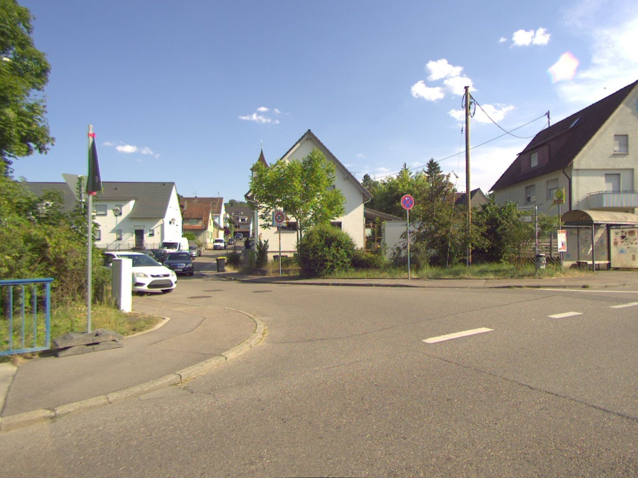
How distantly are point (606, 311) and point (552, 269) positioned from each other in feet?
26.1

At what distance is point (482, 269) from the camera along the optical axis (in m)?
17.7

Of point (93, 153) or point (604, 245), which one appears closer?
point (93, 153)

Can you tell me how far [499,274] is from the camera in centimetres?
1532

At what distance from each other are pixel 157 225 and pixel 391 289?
4379 cm

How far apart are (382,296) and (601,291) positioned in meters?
6.29

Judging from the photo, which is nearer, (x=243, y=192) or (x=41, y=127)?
(x=41, y=127)

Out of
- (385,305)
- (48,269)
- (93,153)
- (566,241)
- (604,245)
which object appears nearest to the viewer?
(93,153)

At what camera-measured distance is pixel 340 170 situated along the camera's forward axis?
3160 cm

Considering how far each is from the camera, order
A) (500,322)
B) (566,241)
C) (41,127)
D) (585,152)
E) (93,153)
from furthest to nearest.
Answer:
(585,152) → (566,241) → (41,127) → (500,322) → (93,153)

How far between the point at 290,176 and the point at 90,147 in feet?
54.8

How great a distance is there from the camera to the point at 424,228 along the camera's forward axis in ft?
64.7

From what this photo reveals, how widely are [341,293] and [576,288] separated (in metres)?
7.30

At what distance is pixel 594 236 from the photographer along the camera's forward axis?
1935 cm

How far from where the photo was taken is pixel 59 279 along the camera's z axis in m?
8.00

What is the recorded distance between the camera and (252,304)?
10.3 m

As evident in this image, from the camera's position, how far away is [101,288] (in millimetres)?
8954

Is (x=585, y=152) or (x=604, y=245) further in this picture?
(x=585, y=152)

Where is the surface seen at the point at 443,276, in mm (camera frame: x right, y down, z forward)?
(5108, 1469, 16032)

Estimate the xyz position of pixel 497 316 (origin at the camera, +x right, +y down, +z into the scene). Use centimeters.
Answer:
(362, 152, 789)

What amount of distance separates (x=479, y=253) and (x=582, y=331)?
52.8 ft

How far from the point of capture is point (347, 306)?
9.72 meters

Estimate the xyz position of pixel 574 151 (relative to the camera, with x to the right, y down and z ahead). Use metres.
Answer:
(17.71, -5.80, 26.98)
